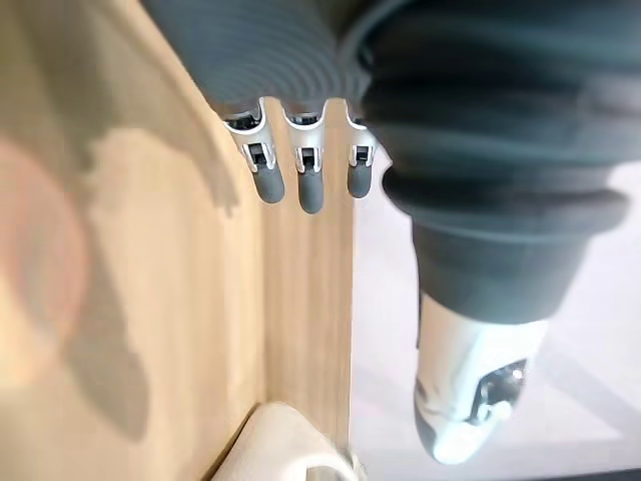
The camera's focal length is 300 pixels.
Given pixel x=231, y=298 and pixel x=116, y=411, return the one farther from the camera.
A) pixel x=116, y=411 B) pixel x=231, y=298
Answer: B
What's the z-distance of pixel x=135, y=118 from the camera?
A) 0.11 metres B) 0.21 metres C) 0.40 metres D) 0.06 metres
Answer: D
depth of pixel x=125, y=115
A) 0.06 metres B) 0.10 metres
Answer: A
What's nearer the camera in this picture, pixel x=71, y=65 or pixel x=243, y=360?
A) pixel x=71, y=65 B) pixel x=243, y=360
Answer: A
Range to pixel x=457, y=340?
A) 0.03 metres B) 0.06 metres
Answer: B
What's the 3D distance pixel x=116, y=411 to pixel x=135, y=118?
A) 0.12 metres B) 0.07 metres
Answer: B
